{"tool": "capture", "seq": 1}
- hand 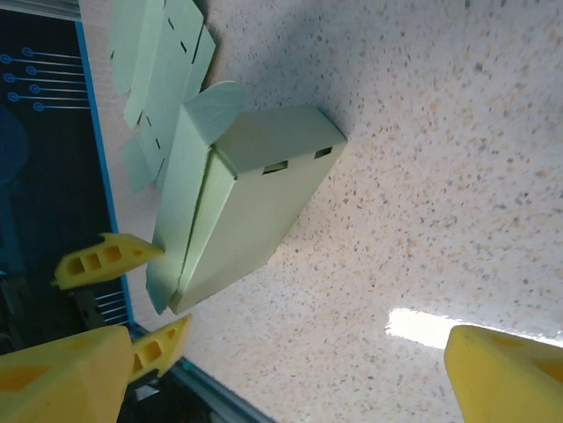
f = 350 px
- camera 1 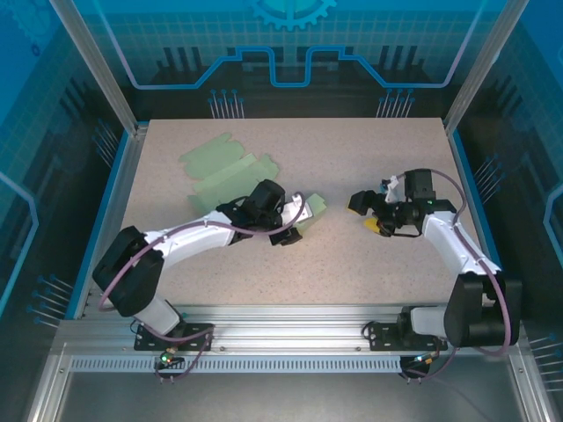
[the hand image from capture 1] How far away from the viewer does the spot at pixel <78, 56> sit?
The spot at pixel <78, 56> sits about 76.0 centimetres away.

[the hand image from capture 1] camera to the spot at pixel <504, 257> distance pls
The spot at pixel <504, 257> sits about 17.0 centimetres away.

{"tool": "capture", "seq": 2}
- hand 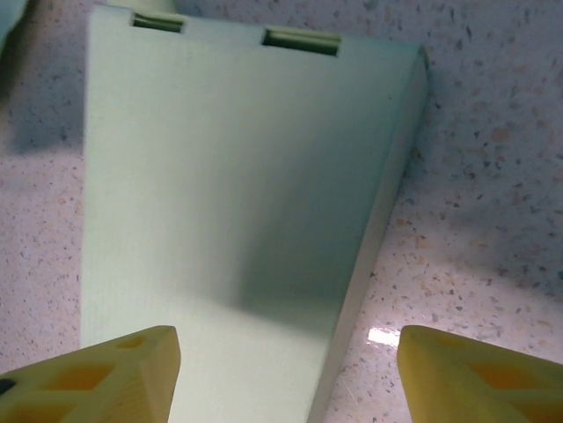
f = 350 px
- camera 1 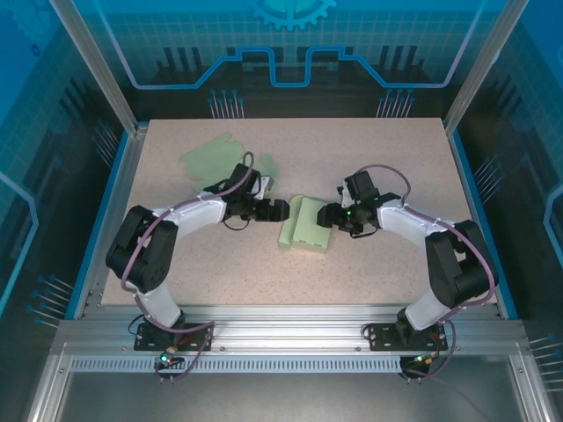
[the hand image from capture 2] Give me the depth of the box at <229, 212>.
10.5 centimetres, roughly.

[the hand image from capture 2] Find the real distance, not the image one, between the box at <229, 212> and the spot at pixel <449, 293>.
Roughly 7.9 centimetres.

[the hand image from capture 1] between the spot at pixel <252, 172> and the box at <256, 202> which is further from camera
The box at <256, 202> is farther.

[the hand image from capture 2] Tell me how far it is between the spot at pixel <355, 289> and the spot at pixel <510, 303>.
Best guess: 5.0 centimetres.

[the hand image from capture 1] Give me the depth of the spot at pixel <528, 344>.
About 7.6 centimetres.

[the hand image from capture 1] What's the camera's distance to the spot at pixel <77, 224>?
About 75.7 centimetres from the camera.

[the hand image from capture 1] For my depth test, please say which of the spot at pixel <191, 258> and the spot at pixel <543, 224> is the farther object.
It would be the spot at pixel <191, 258>.

